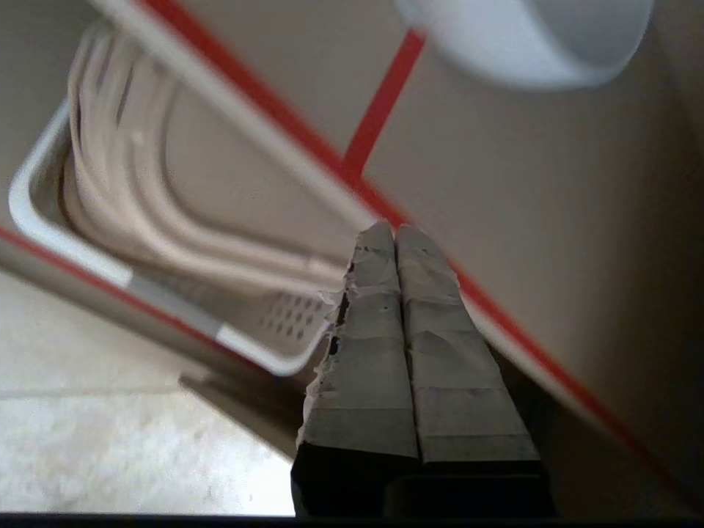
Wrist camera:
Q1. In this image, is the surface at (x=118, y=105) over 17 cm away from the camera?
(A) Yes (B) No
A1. A

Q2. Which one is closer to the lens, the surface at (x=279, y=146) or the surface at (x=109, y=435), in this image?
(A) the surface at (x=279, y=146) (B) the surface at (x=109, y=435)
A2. A

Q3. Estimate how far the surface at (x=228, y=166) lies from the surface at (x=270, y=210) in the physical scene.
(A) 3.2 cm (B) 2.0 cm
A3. A

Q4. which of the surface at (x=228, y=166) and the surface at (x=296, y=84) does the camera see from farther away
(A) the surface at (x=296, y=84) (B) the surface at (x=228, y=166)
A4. B

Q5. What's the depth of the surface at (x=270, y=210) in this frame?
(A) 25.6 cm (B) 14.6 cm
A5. A

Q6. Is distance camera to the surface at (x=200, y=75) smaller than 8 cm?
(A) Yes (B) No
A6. B

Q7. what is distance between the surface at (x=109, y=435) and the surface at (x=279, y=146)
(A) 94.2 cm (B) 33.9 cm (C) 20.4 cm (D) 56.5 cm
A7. D

